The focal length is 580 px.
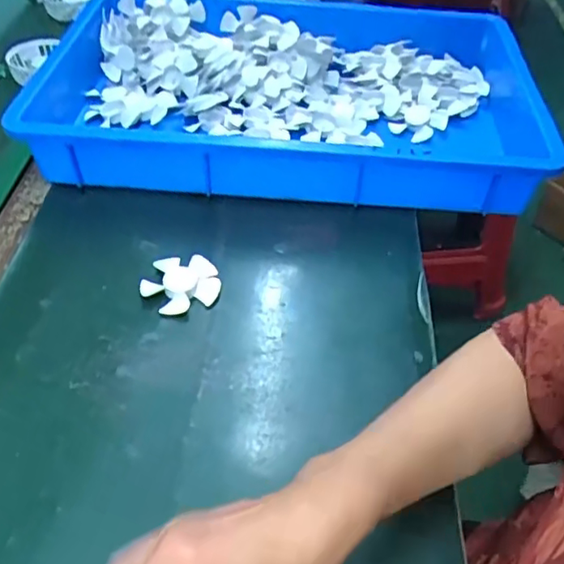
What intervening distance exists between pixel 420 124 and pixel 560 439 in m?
0.467

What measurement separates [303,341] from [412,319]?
10.6cm

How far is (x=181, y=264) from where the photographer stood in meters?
0.558

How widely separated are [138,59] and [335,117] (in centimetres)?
26.9

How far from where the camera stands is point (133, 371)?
18.85 inches

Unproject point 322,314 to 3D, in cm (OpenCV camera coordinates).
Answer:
(3.8, 3.0, 54.1)

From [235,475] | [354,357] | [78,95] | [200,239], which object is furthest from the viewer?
[78,95]

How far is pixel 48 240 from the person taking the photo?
0.585 metres

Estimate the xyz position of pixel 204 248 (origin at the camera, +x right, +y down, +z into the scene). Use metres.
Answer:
(-0.076, -0.033, 0.579)

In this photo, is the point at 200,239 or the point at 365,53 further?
the point at 365,53

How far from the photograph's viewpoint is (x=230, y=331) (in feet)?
1.697

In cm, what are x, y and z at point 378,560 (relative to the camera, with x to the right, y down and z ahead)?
(6.2, 17.9, 36.6)

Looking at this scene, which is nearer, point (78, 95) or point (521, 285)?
point (78, 95)

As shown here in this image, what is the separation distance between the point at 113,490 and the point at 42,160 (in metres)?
0.365

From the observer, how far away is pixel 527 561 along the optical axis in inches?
10.81

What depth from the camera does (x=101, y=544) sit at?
1.287 ft

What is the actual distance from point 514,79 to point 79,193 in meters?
0.570

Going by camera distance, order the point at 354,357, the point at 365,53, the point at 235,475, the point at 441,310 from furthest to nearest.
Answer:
the point at 441,310 > the point at 365,53 > the point at 354,357 > the point at 235,475

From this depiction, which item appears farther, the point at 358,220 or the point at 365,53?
the point at 365,53

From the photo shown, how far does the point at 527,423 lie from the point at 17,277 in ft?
1.486

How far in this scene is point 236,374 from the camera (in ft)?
1.592

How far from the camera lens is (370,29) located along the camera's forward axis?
80.5 cm

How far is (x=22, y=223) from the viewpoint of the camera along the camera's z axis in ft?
1.982
